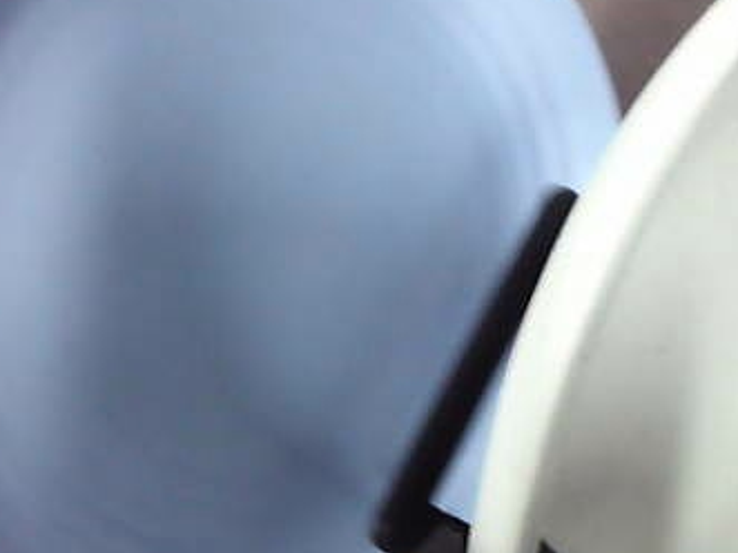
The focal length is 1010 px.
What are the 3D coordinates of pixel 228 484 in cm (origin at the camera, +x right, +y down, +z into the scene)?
(-3.6, 5.3, 26.2)

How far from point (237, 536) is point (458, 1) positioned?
5.89 inches

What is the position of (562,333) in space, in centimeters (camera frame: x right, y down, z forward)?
(1.9, 0.6, 9.8)

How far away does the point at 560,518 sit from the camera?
12.3cm

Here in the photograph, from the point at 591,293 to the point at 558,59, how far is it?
193mm

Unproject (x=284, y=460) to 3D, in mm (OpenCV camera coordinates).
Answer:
(-23, 50, 273)

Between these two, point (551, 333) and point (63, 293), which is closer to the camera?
point (551, 333)

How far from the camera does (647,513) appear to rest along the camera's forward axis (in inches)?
5.33

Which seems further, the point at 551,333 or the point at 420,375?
the point at 420,375

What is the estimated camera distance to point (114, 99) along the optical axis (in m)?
0.228

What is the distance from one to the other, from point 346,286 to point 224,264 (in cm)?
3.7

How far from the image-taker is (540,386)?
3.84 inches

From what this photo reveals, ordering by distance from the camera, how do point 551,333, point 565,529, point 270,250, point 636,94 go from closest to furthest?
point 551,333
point 565,529
point 270,250
point 636,94

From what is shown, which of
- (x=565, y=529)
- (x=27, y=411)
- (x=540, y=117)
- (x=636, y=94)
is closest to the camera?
(x=565, y=529)

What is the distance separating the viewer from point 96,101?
22.5 cm

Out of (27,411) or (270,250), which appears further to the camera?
(270,250)

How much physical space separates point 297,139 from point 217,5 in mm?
38

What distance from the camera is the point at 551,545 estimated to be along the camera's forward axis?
12.3cm

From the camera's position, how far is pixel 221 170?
248 mm

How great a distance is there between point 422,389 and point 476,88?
8.6cm

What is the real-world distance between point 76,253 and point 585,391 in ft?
0.459

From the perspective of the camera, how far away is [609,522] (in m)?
0.130

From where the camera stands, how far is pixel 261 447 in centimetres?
26.9
